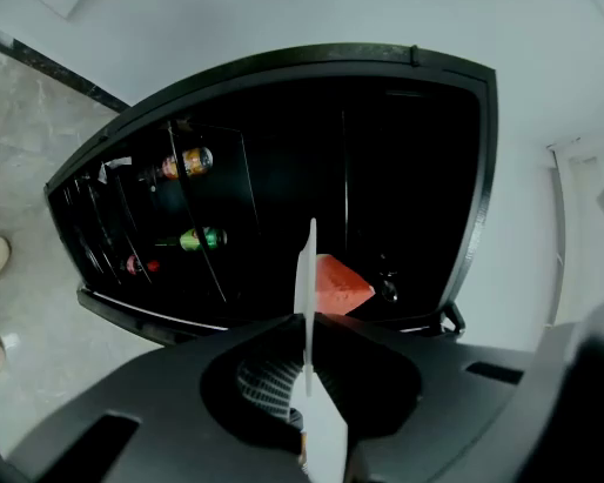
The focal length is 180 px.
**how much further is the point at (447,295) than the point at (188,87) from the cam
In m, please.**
0.097 metres

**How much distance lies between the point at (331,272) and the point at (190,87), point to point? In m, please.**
0.248 metres

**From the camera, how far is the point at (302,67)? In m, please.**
0.122 metres

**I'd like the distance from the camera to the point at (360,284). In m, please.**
0.159 metres

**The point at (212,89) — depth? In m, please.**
0.137 metres

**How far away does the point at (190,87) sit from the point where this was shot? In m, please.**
0.133 metres

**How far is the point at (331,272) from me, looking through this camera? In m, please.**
0.174 metres

